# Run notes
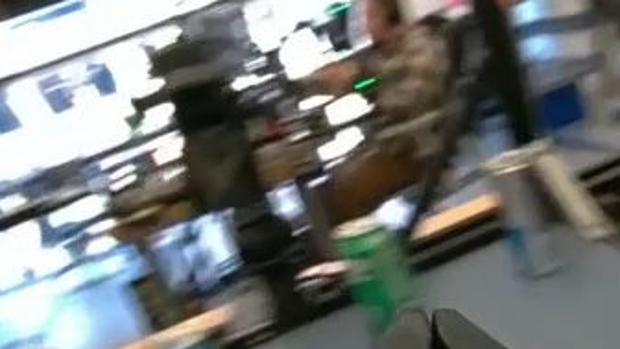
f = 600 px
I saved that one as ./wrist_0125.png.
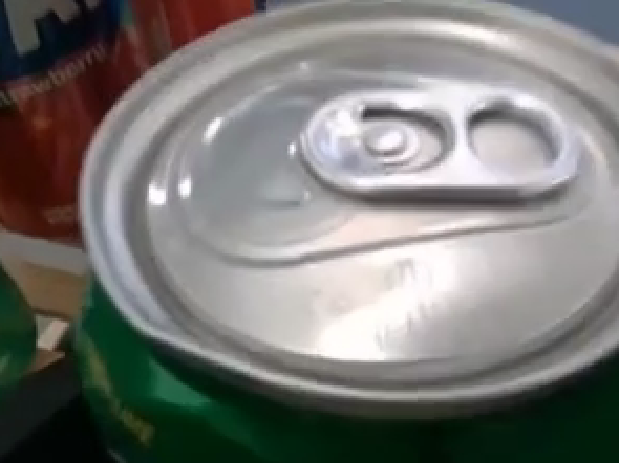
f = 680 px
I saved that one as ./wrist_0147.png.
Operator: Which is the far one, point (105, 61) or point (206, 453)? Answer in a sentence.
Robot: For point (105, 61) versus point (206, 453), the deeper object is point (105, 61).
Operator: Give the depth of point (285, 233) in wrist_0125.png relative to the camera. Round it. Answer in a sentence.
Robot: The range from the camera to point (285, 233) in wrist_0125.png is 0.8 m.
